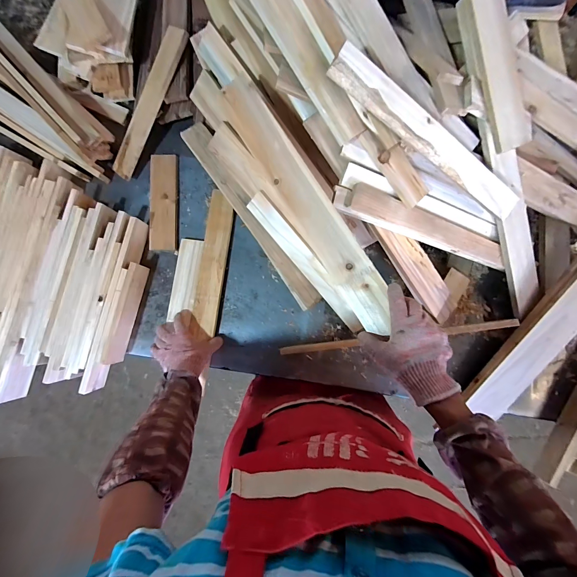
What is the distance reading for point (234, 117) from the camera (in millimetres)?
535

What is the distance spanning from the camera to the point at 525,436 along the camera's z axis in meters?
1.174

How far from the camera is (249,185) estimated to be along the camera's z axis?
0.646 metres

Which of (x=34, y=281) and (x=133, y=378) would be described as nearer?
(x=34, y=281)

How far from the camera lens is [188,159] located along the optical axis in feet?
2.380

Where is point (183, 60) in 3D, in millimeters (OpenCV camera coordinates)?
(-236, -513, 652)

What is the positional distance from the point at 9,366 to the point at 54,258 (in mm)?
259

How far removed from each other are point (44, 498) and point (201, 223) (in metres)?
1.625

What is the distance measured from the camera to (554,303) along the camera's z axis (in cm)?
61.5

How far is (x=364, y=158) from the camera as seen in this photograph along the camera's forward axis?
0.522 m

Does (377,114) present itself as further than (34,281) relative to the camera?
No

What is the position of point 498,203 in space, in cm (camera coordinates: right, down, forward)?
(40.1, -16.3, 55.3)

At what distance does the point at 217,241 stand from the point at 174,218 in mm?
127

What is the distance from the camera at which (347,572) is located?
19.3 centimetres

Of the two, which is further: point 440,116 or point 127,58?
point 127,58

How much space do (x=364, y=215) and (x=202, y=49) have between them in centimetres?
49.0

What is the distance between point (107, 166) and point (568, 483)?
2.034 metres

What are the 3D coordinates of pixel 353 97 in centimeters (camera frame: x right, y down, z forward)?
(10.4, -30.6, 46.4)

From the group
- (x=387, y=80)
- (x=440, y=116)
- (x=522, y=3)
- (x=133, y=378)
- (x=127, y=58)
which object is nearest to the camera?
(x=387, y=80)

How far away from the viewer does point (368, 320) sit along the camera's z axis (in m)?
0.479

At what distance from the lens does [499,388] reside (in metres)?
0.614

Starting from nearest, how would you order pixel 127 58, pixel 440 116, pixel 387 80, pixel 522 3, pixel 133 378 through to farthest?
1. pixel 387 80
2. pixel 440 116
3. pixel 522 3
4. pixel 127 58
5. pixel 133 378

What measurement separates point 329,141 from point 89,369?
684 millimetres
